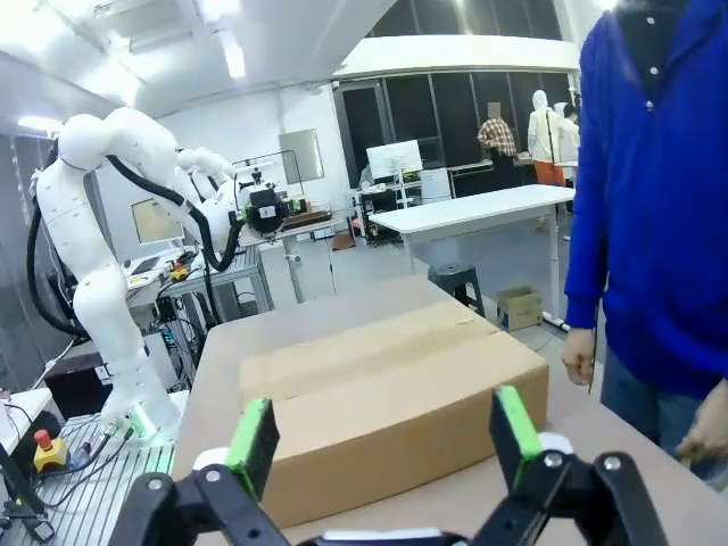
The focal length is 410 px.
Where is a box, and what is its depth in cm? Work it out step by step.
Location: (519, 304)
Opposite edges: (514, 288), (524, 328)
Size in the image = √((524 − 514)² + (328 − 288)²) = 41 px
Real size ≈ 25.1 cm
Distance from the camera = focal length × real size ÷ size in the image = 410 × 25.1 ÷ 41 = 251.0 cm
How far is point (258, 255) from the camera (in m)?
2.467
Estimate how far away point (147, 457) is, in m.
0.733
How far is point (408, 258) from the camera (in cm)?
201.7
